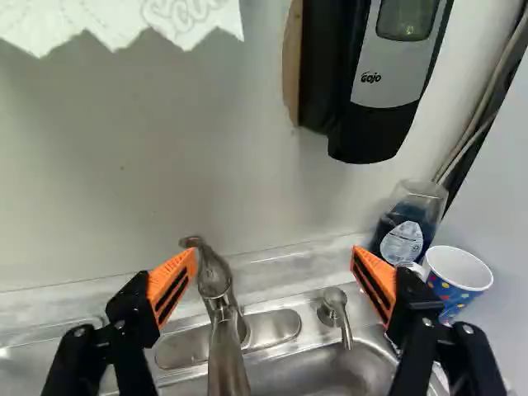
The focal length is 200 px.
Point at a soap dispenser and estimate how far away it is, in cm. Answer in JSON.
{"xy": [384, 91], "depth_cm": 18.3}
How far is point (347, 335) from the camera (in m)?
0.29
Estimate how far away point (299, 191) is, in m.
0.34
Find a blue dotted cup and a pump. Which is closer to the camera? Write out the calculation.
Blue dotted cup: at (459, 276), depth ~ 29.1 cm
Pump: at (334, 308), depth ~ 34.5 cm
Comparison: 29.1 < 34.5
Closer to the camera: blue dotted cup
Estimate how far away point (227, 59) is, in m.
0.22
